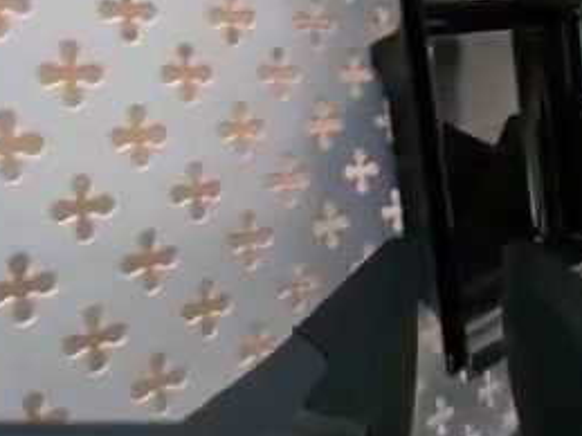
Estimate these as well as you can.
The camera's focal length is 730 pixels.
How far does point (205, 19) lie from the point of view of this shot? I'd say 101 mm.
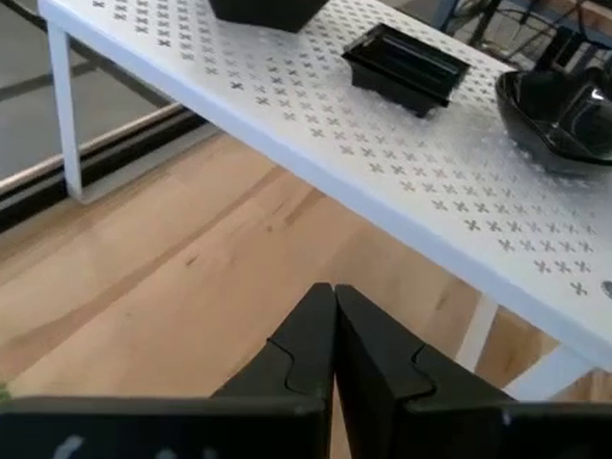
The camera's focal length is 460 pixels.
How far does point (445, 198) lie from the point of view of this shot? I'd say 202 mm.
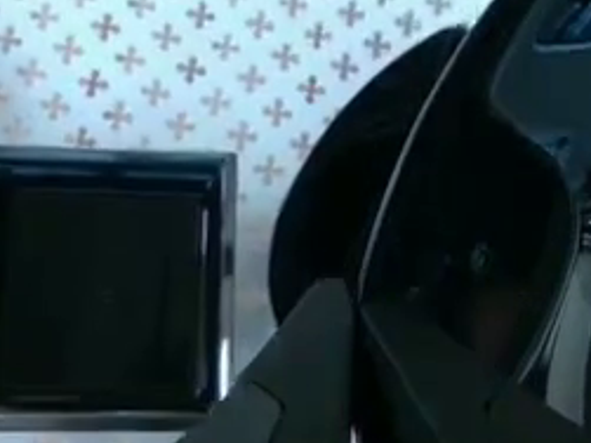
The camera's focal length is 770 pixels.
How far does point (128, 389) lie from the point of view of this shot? I'd say 168 mm.
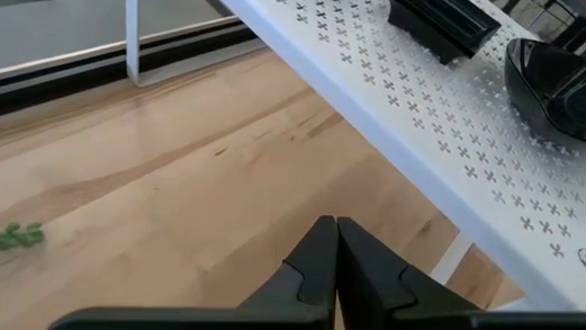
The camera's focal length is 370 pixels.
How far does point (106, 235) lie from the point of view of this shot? I'd say 243 mm.
